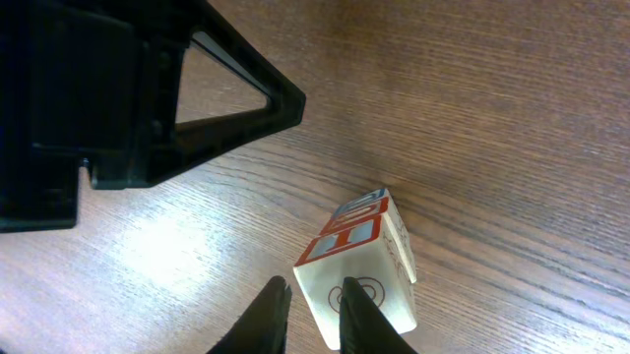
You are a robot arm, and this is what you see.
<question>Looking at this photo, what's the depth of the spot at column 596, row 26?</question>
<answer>135 mm.</answer>
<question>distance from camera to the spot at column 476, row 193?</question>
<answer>163 mm.</answer>
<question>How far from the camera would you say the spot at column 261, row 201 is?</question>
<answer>213 mm.</answer>
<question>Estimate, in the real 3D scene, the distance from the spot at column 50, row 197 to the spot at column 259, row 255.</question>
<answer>162 mm.</answer>
